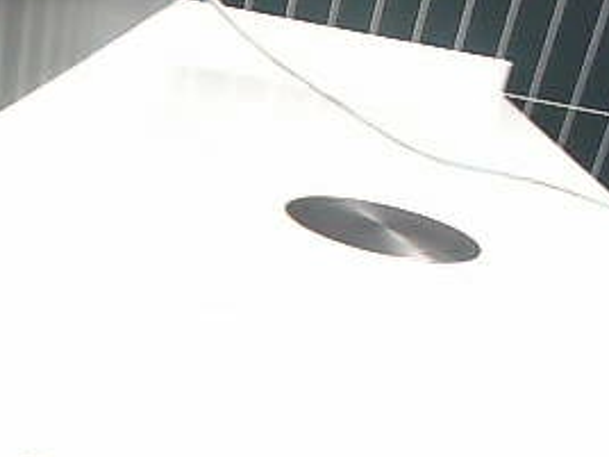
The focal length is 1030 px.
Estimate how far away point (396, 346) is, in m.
0.621
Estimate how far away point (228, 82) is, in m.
1.426
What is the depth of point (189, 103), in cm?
123.9
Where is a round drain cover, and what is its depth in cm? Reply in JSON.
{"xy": [382, 228], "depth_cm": 86.7}
